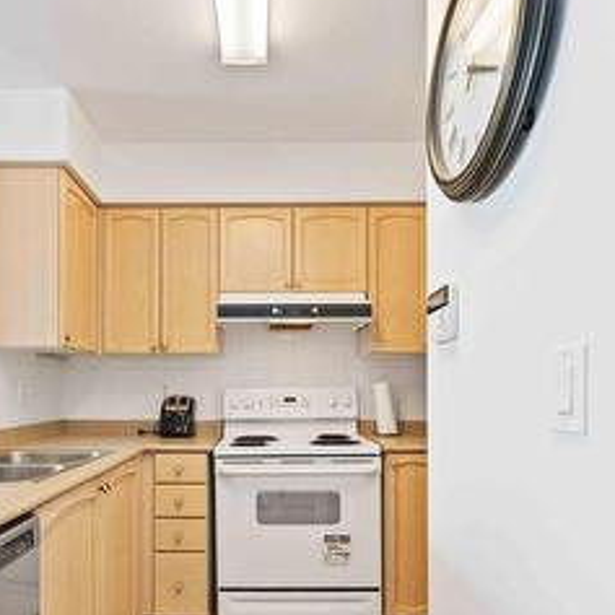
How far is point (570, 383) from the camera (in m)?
0.744
